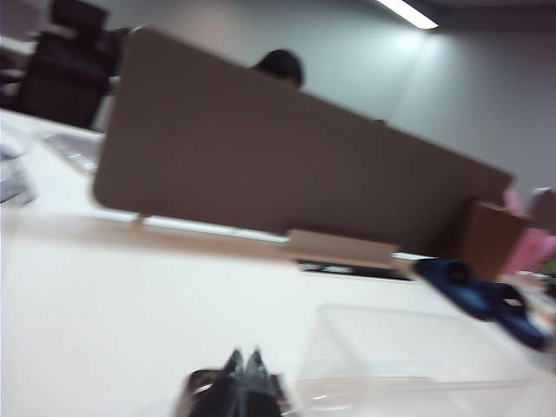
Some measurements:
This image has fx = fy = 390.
Operator: For the log: distance between the box at (391, 348) and the point at (325, 27)?
Robot: Roughly 4.12 m in a straight line.
Operator: need distance the point at (407, 86) to the point at (48, 39)
Robot: The distance is about 3.75 m.
Operator: For the log: distance between the point at (181, 20) and the point at (155, 241)?
Robot: I get 3.46 m.
Operator: closest to cam between the point at (155, 241) and the box at (391, 348)?
Robot: That would be the box at (391, 348).
Operator: Find the distance between the point at (497, 195) and the camera.
Robot: It's 1.24 m away.
Operator: How far does the camera sit from the point at (325, 27)?
Robot: Looks like 4.12 m.
Operator: How far from the camera would you say the point at (407, 86) is?
Robot: Maybe 4.60 m.
Operator: Is the point at (456, 281) in excess of 1.9 m from the lens?
Robot: No.
